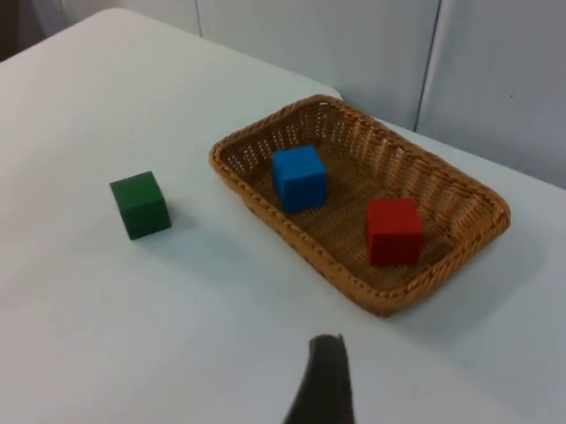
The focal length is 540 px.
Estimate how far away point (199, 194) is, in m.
0.66
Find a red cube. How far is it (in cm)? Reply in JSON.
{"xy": [393, 232], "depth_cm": 52.1}
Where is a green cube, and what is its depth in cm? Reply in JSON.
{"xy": [140, 204], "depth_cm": 57.5}
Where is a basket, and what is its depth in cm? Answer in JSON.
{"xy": [424, 291], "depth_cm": 47.3}
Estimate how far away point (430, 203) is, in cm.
60.0
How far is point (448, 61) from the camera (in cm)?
66.7
